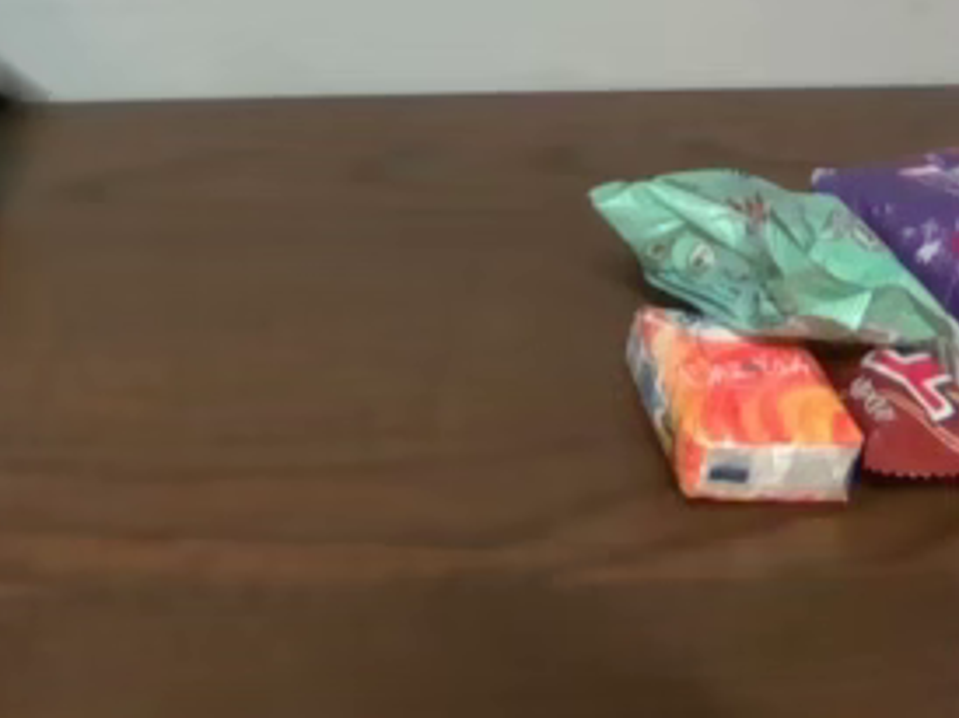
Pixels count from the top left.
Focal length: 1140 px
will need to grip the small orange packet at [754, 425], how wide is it 6.7 centimeters
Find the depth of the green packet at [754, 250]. 37.7 centimeters
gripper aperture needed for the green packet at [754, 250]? 4.9 centimeters
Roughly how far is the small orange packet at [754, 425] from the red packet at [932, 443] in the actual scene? 5.5 centimeters
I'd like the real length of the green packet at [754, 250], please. 11.0 centimeters
